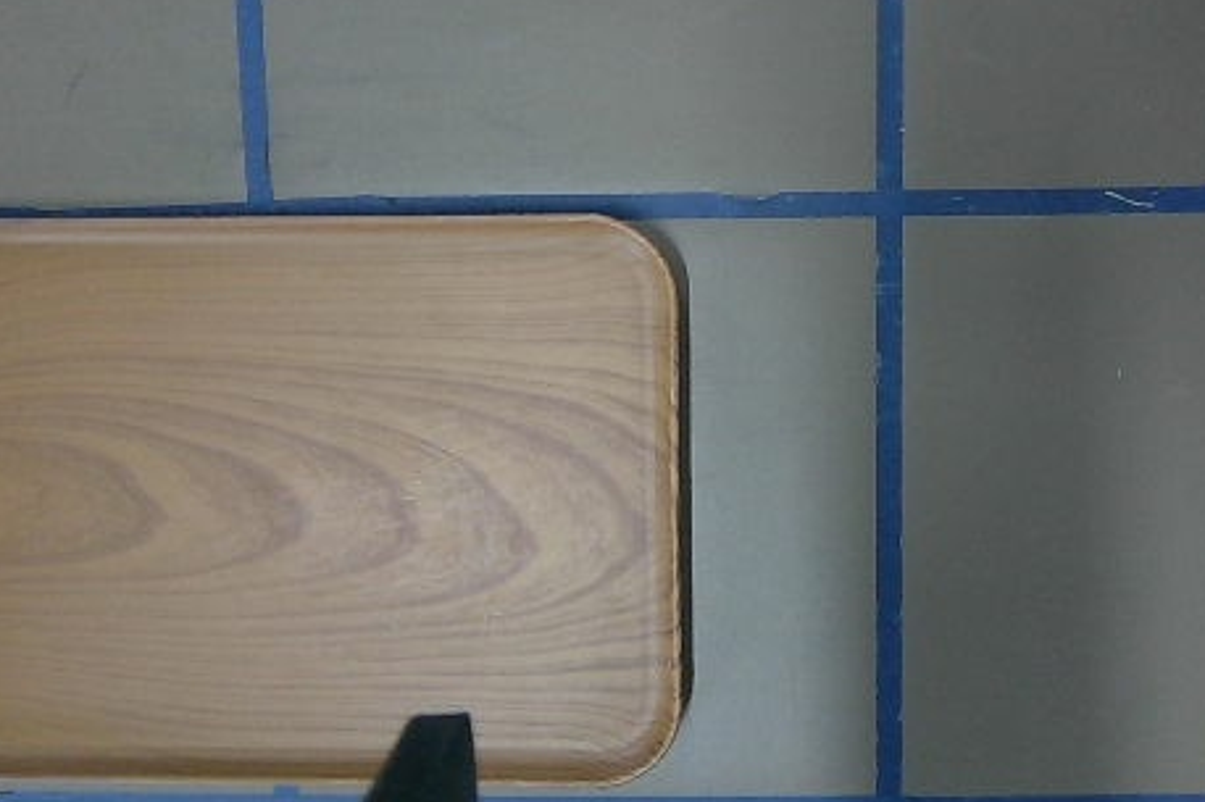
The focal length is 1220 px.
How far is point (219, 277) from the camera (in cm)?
47.7
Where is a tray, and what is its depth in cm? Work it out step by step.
Position in the image: (259, 490)
Edges: (289, 219), (289, 777)
Apparent size = 777 - 219 = 558 px
Real size ≈ 22.5 cm
Depth = focal length × real size / apparent size = 1220 × 22.5 / 558 = 49.2 cm
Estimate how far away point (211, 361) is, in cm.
48.0
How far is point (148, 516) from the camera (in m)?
0.485
